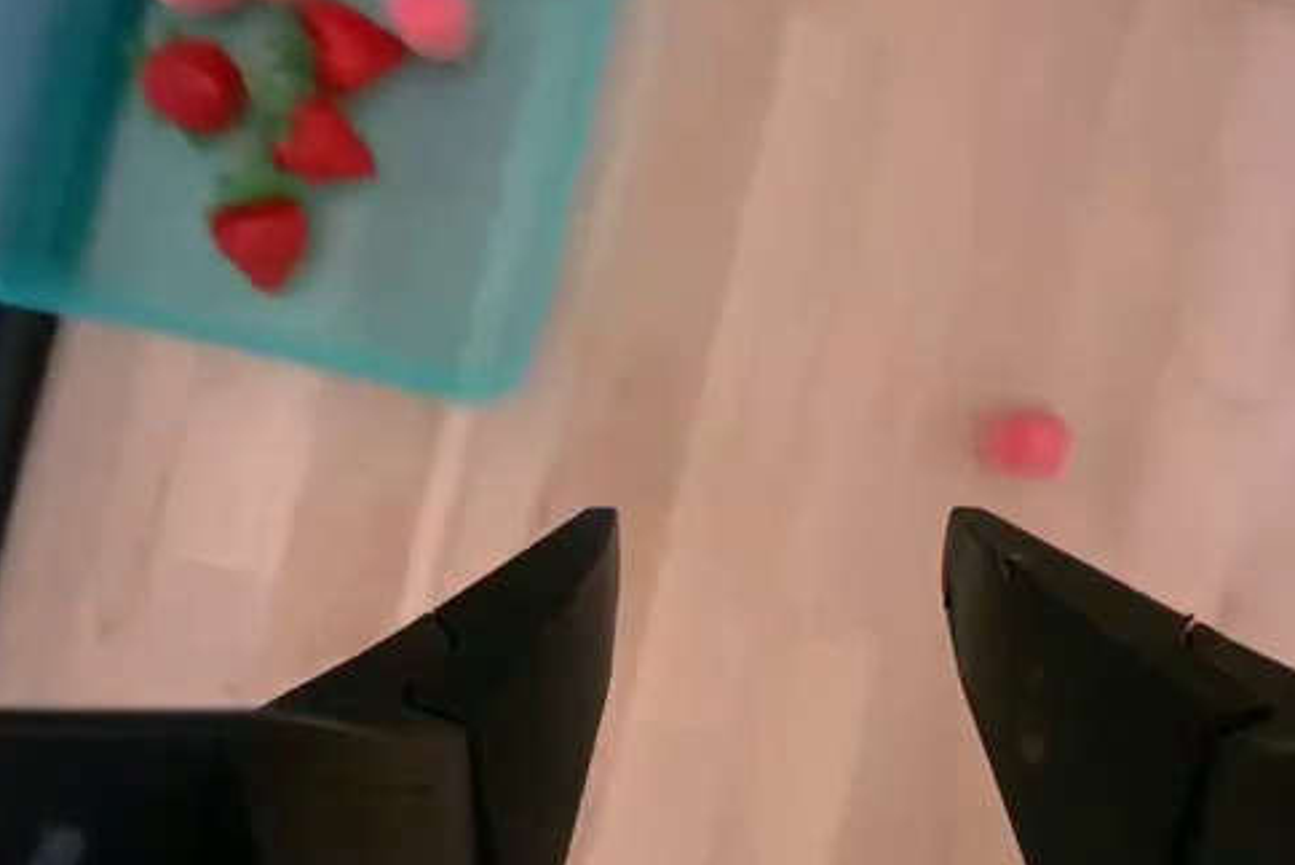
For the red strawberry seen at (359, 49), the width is 3cm.
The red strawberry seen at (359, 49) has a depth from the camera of 31cm.
